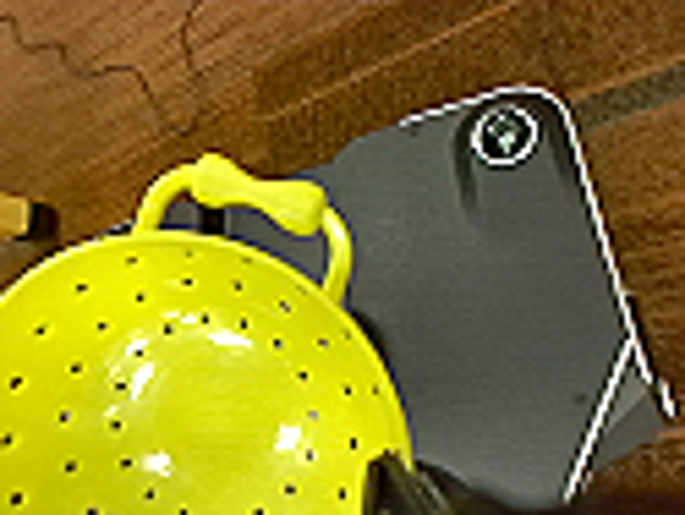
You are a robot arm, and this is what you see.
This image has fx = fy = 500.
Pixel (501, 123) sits 45 cm from the camera.
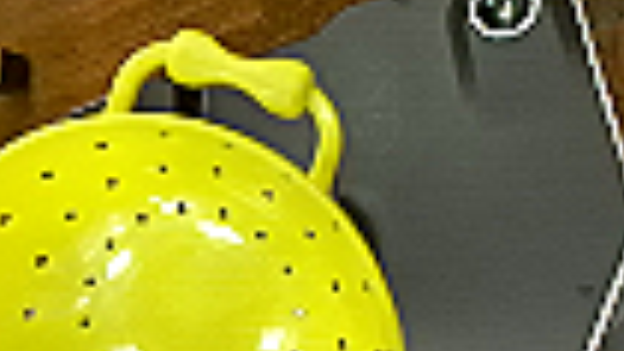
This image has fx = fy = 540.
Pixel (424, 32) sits 46 cm from the camera.
